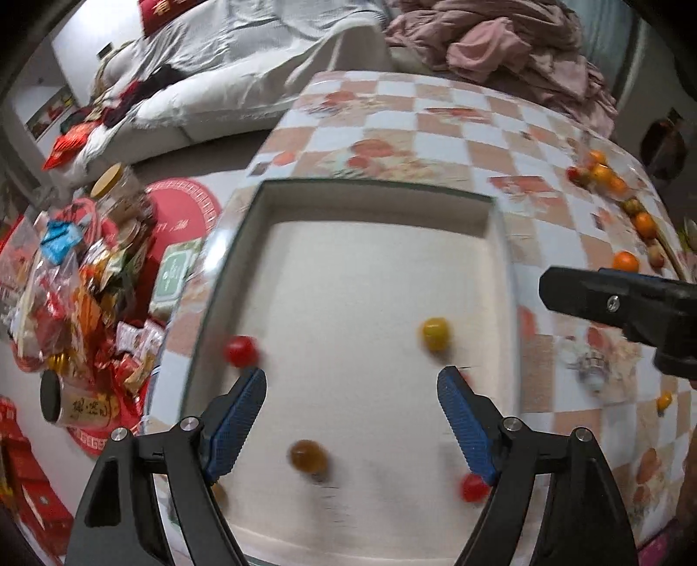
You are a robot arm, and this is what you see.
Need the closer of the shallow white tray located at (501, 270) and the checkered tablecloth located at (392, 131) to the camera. The shallow white tray.
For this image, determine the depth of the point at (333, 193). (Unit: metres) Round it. 0.22 metres.
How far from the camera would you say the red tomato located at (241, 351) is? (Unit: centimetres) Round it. 17 centimetres.
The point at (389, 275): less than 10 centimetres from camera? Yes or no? No.
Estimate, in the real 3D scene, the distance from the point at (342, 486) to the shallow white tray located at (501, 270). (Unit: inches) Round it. 7 inches.
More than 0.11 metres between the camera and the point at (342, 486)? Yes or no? Yes.
